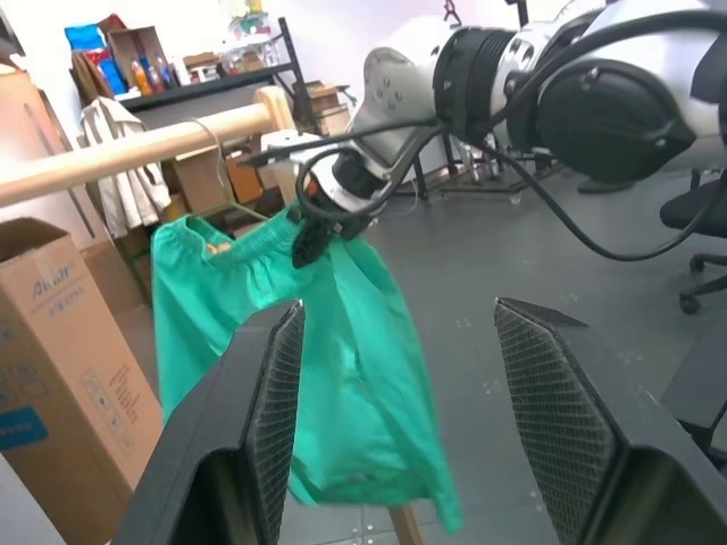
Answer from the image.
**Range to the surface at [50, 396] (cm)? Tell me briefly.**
The distance from the camera to the surface at [50, 396] is 96.7 centimetres.

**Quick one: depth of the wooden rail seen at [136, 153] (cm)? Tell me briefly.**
From the lens, the wooden rail seen at [136, 153] is about 47.2 centimetres away.

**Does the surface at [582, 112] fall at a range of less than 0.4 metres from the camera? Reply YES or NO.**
YES

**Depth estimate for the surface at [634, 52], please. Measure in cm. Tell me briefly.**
The surface at [634, 52] lies at roughly 21.4 centimetres from the camera.

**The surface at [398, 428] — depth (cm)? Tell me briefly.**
The depth of the surface at [398, 428] is 39.2 centimetres.

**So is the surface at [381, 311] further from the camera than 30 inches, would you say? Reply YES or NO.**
NO

